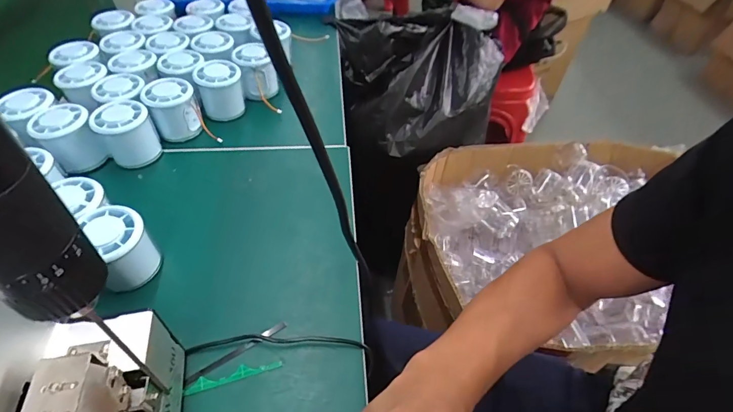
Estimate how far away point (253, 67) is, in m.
0.50
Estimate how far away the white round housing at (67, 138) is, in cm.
42.4
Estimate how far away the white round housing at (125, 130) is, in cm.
43.7
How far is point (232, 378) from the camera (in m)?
0.30
